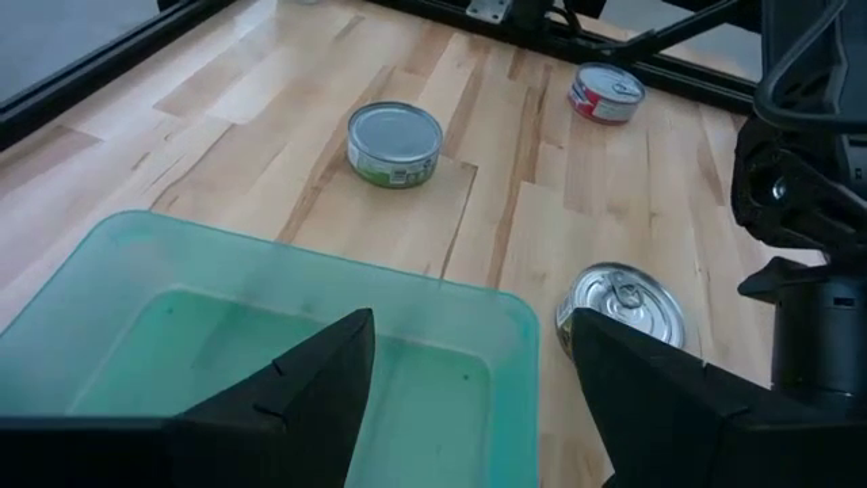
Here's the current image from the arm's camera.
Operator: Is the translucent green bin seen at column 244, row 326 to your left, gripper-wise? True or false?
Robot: true
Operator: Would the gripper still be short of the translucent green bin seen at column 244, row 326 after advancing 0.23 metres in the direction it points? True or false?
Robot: false
